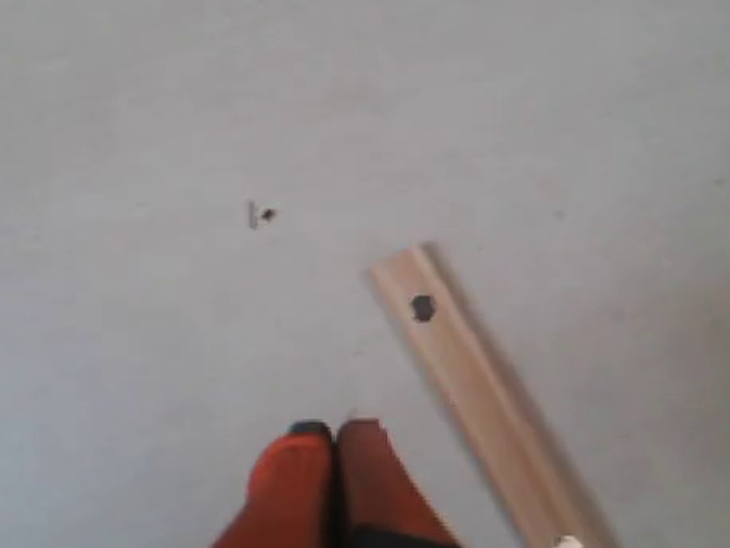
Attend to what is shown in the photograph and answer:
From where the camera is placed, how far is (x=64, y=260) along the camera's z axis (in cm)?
22.5

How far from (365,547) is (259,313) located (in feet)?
0.48

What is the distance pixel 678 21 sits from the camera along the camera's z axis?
0.792ft

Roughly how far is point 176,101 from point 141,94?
1.1 centimetres

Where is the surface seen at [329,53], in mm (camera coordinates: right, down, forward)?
(-11, -66, 235)

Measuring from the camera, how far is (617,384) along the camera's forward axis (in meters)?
0.23

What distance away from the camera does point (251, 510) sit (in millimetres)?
88

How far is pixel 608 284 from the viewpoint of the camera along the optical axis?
23.2 cm

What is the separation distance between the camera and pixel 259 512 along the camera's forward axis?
0.09m

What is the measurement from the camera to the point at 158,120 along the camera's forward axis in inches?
9.07

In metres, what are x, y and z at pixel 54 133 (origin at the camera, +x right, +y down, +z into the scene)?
(-0.092, -0.042, 0.229)

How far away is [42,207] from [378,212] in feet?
0.32

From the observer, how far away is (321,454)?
102 millimetres

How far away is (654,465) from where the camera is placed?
0.23 metres

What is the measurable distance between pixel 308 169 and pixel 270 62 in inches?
1.36

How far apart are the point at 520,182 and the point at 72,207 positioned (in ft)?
0.43

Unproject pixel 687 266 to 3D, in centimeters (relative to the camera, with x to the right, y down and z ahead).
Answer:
(9.3, -0.2, 23.4)

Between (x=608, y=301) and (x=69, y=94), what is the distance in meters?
0.17
